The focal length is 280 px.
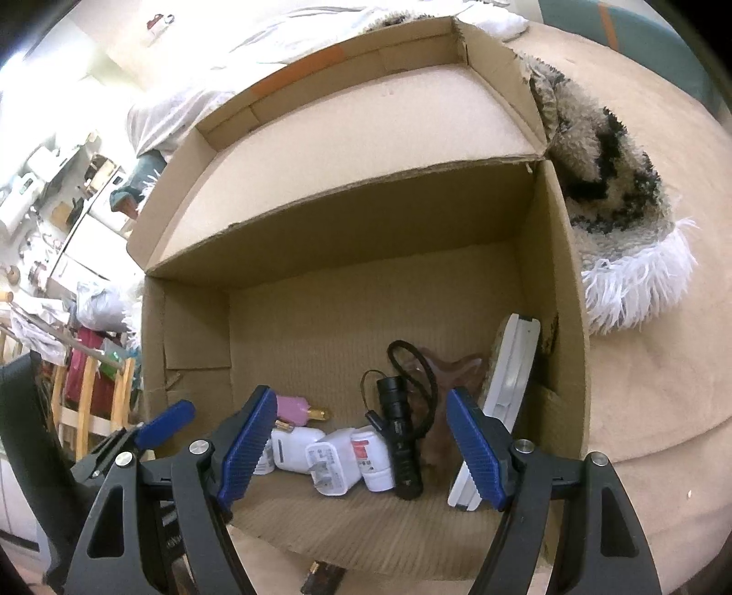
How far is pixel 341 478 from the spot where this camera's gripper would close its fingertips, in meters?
0.083

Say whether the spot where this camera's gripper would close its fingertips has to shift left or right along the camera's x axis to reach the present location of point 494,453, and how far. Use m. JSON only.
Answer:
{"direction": "right", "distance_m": 0.037}

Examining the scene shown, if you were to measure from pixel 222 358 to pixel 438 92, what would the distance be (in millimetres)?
289

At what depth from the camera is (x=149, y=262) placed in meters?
0.183

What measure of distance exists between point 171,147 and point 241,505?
23.74 inches

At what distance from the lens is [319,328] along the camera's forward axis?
22.8cm

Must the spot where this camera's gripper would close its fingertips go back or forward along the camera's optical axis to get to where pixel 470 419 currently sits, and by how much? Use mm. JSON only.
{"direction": "back", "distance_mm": 42}

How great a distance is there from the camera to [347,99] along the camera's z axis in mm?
168

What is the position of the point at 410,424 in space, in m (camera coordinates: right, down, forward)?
(0.031, 0.071, 0.175)

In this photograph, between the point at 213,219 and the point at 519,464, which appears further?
the point at 213,219

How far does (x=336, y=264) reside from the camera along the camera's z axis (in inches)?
8.55

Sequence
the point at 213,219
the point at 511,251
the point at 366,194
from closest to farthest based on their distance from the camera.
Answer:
1. the point at 366,194
2. the point at 213,219
3. the point at 511,251

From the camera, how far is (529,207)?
118 millimetres

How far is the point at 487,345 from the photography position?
177mm

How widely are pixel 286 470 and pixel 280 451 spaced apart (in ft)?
0.078

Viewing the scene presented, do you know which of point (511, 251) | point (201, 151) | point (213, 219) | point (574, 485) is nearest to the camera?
point (574, 485)

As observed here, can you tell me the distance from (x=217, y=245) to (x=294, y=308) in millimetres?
99

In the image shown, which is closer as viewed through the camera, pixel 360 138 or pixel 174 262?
pixel 360 138

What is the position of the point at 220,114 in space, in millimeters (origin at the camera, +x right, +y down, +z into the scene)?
(-153, -216, 212)

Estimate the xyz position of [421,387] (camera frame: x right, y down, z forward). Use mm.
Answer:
(38, 46, 180)

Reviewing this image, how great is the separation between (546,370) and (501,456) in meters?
0.079

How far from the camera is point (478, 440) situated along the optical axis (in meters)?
0.078

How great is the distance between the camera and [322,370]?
0.223m

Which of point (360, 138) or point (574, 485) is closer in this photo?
point (574, 485)

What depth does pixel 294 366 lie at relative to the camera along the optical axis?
0.234m

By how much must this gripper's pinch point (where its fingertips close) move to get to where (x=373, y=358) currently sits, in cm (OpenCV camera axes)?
(0.6, -0.6, 7.9)

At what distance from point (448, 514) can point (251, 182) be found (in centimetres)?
23.9
